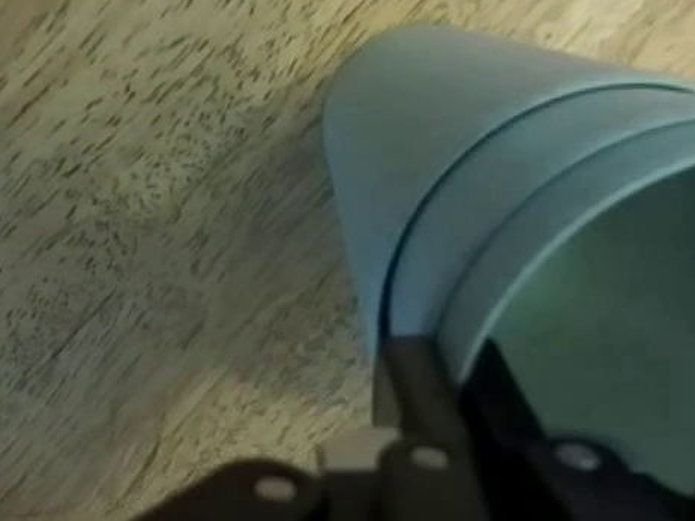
- Does pixel 356,331 sit beyond the 900 mm mark from the camera?
A) No B) Yes
- A
- For this image, determine the depth of pixel 92,388.
A) 509 mm B) 342 mm
- B
- the depth at pixel 99,149?
A) 659 mm B) 1390 mm C) 312 mm
- C
- Looking at this photo, what's the depth of pixel 608,15?
A) 330 mm B) 122 mm C) 200 mm D) 545 mm
- A
- Estimate how far from the lens pixel 62,379 is.
A) 172 mm B) 1314 mm C) 667 mm D) 339 mm
- D
- Determine the distance from pixel 92,388 to pixel 62,379.
A) 22 mm B) 10 mm
- B
- Tell me the distance from the viewpoint to pixel 266,216.
A) 158 mm B) 75 mm C) 332 mm D) 697 mm
- C
- What depth would a depth sensor at the camera report for pixel 107,84?
A) 305 mm B) 192 mm
- A
